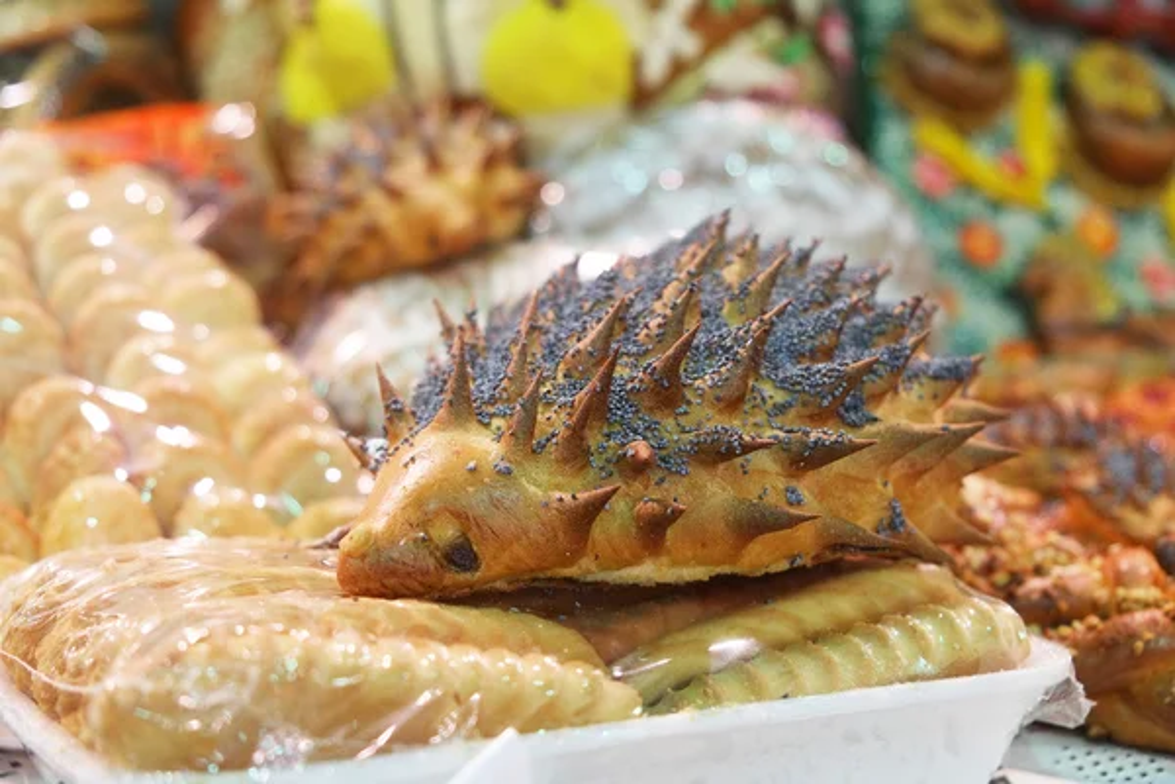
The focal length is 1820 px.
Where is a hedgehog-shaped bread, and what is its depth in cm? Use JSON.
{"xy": [674, 434], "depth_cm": 56.1}
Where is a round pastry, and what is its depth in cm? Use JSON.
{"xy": [96, 516], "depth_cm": 67.3}
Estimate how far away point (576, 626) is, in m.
0.561
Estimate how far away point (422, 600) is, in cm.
54.9
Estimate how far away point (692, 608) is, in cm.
57.9
